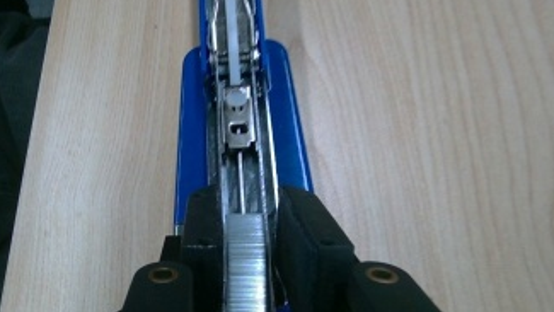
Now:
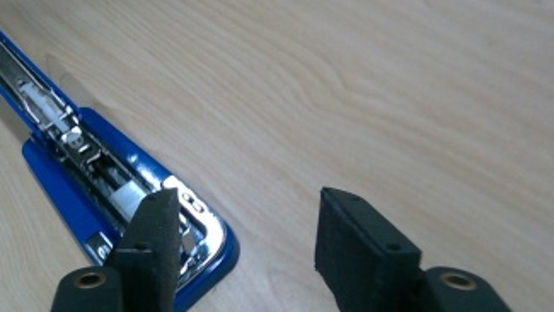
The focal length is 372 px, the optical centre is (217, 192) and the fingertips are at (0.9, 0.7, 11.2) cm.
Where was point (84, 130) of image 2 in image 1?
[254, 94]
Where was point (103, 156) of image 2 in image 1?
[252, 148]
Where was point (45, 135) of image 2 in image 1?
[211, 69]
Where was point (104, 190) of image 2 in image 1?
[226, 189]
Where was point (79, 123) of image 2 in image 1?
[255, 80]
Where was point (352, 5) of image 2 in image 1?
out of view
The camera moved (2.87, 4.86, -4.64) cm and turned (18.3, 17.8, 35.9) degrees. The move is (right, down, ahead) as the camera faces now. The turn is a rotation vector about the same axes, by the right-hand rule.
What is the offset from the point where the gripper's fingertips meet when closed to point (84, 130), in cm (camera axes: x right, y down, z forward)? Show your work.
In image 1: (254, 94)
Lens distortion: small
Corrected for the turn = (254, 94) rotated by (-18.3, -17.8, -35.9) degrees = (116, 240)
Parallax in y = 240 - 130 = 110 px
Pixels from centre = 240 - 192 = 48 px
Depth = (focal length * move down - pixels from centre * move ahead) / parallax = (372 * 4.86 - 48 * (-4.64)) / 110 = (1807.92 - (-222.72)) / 110 = 2030.64 / 110 = 18.5 cm
Right of the camera = (x - centre x) * depth / focal length = (84 - 217) * 18.5 / 372 = -6.6 cm
Down from the camera = (y - centre y) * depth / focal length = (130 - 192) * 18.5 / 372 = -3.1 cm
Offset = (right, down, depth) - fingertips = (-6.6, -3.1, 18.5) - (0.9, 0.7, 11.2) = (-7.5, -3.8, 7.3) cm
Between the fingers? no
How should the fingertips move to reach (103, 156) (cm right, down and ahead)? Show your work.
In image 1: (252, 148)
Lens distortion: small
Corrected for the turn = (252, 148) rotated by (-18.3, -17.8, -35.9) degrees = (145, 285)
Parallax in y = 285 - 156 = 129 px
Pixels from centre = 285 - 192 = 93 px
Depth = (focal length * move down - pixels from centre * move ahead) / parallax = (372 * 4.86 - 93 * (-4.64)) / 129 = (1807.92 - (-431.52)) / 129 = 2239.44 / 129 = 17.4 cm
Right of the camera = (x - centre x) * depth / focal length = (103 - 217) * 17.4 / 372 = -5.3 cm
Down from the camera = (y - centre y) * depth / focal length = (156 - 192) * 17.4 / 372 = -1.7 cm
Offset = (right, down, depth) - fingertips = (-5.3, -1.7, 17.4) - (0.9, 0.7, 11.2) = (-6.2, -2.4, 6.2) cm
Between the fingers? no
